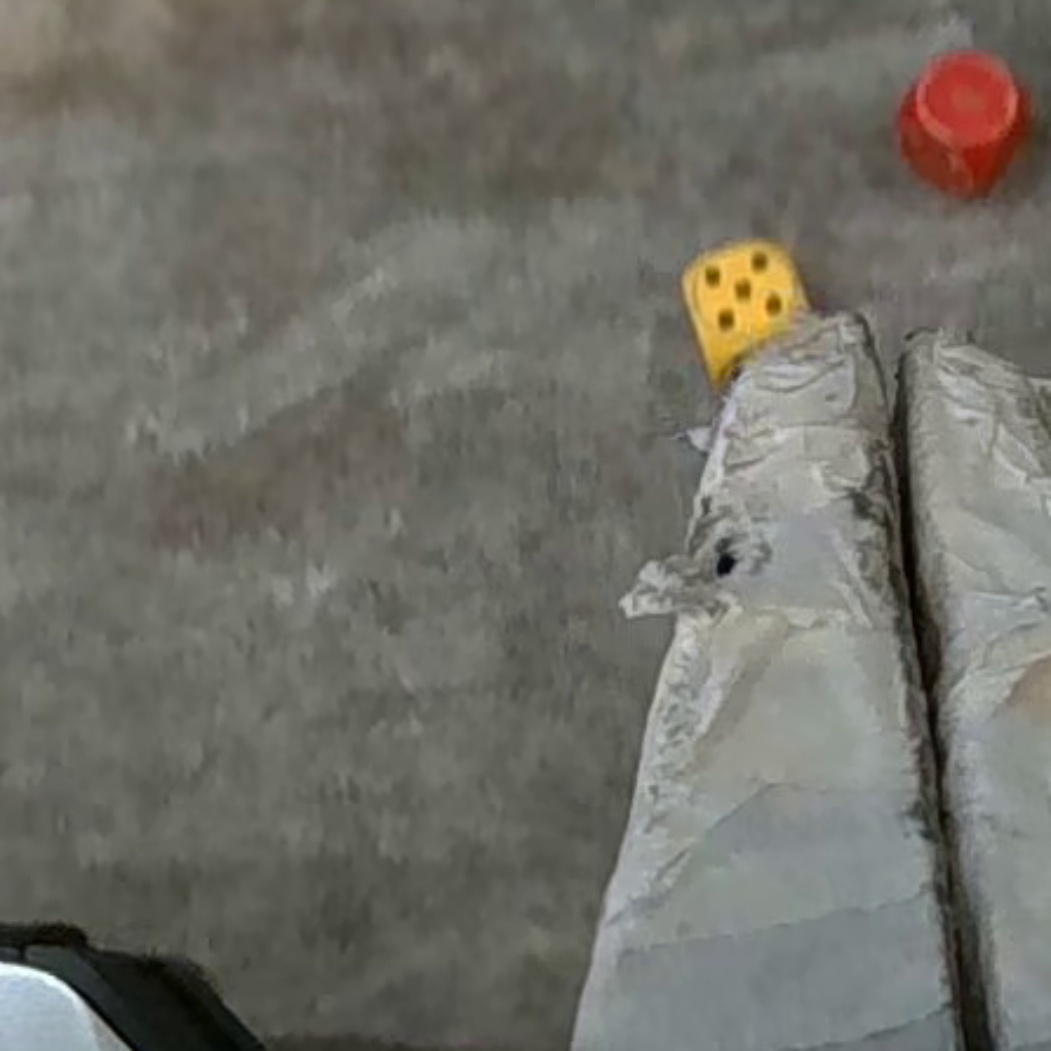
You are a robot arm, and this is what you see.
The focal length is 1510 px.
1. With the red die at column 962, row 121 as the goal, is the required motion of the yellow die at column 741, row 299 to the left or to the right in the image?
Right
2. Is the red die at column 962, row 121 too wide for the fingers, given they open to 1 in?
Yes
3. Image-space vertical direction needed to move the yellow die at column 741, row 299 onto the red die at column 962, row 121: up or down?
Up
